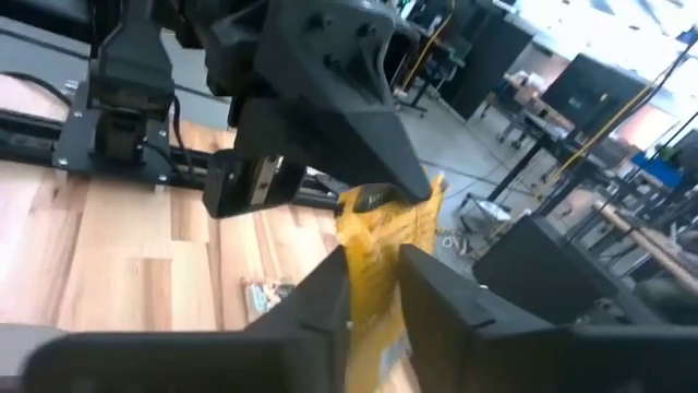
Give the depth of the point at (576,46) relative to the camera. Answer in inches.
From where the picture was taken, the point at (576,46) is about 168.4 inches away.
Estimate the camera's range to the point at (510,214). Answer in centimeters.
Looking through the camera, the point at (510,214) is about 313.6 centimeters away.
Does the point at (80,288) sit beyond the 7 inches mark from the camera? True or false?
true
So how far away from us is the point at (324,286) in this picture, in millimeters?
The camera is separated from the point at (324,286) by 75 millimeters.
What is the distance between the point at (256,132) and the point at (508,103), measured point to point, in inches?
A straight line from the point at (256,132) to the point at (508,103) would be 223.2 inches long.
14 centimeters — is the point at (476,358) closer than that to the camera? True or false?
true
